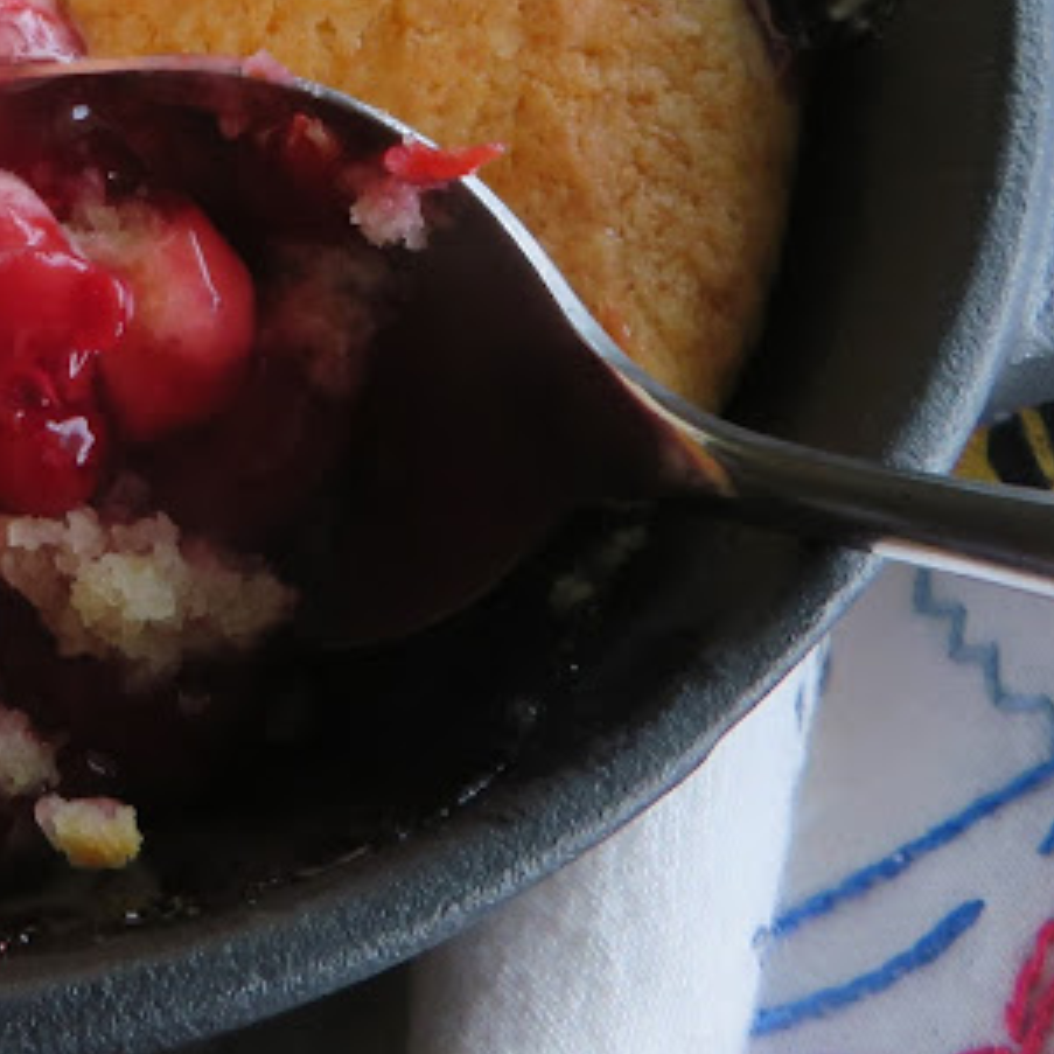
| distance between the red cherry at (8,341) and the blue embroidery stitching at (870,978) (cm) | 8.0 |
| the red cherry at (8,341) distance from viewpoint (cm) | 22.3 |
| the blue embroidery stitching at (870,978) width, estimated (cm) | 0.2 |
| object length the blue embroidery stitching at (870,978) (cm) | 1.9 |
